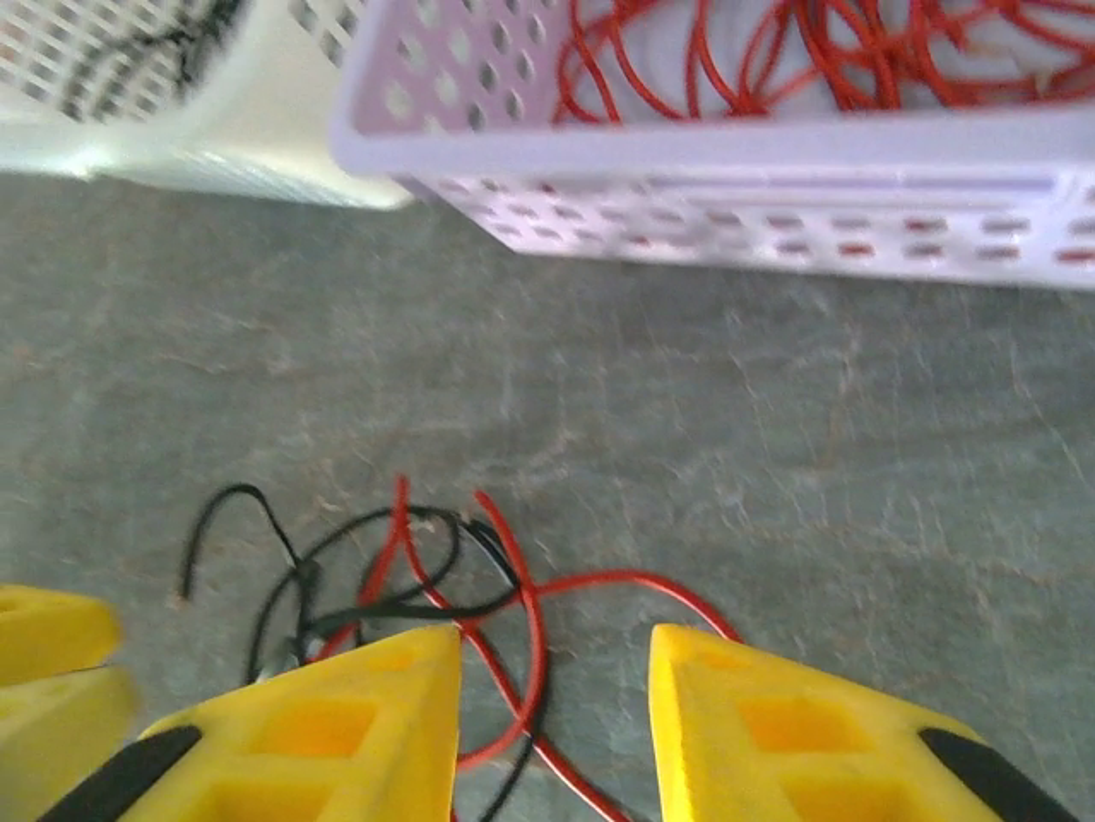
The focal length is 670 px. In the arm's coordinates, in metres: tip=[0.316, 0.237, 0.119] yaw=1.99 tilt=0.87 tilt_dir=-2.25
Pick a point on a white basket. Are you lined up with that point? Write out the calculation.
White basket: at (245, 132)
Where the gripper would land if it went straight down: (733, 634)
Offset right in the picture ≈ -0.097 m
Offset up in the picture ≈ 0.127 m
Picture right, in the arm's axes = (cos(yaw), sin(yaw)) = (cos(1.99), sin(1.99)) = (-0.407, 0.913)
Picture up, in the arm's axes = (-sin(yaw), cos(yaw)) = (-0.913, -0.407)
Move = offset right × picture right + offset up × picture up = -0.097 × (-0.407, 0.913) + 0.127 × (-0.913, -0.407) = (-0.076, -0.140) m
New position = tip + move = (0.316, 0.237) + (-0.076, -0.140) = (0.240, 0.097) m
Distance to move = √((-0.076)² + (-0.140)²) = 0.159 m
Lined up (within 0.02 m)? 0.159 ≥ 0.02, so no
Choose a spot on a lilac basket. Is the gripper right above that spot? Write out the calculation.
Lilac basket: at (926, 196)
Where the gripper would land if it went straight down: (733, 634)
Offset right in the picture ≈ 0.056 m
Offset up in the picture ≈ 0.074 m
Picture right, in the arm's axes = (cos(yaw), sin(yaw)) = (cos(1.99), sin(1.99)) = (-0.407, 0.913)
Picture up, in the arm's axes = (-sin(yaw), cos(yaw)) = (-0.913, -0.407)
Move = offset right × picture right + offset up × picture up = 0.056 × (-0.407, 0.913) + 0.074 × (-0.913, -0.407) = (-0.090, 0.021) m
New position = tip + move = (0.316, 0.237) + (-0.090, 0.021) = (0.226, 0.258) m
Distance to move = √((-0.090)² + 0.021²) = 0.092 m
Lined up (within 0.02 m)? 0.092 ≥ 0.02, so no
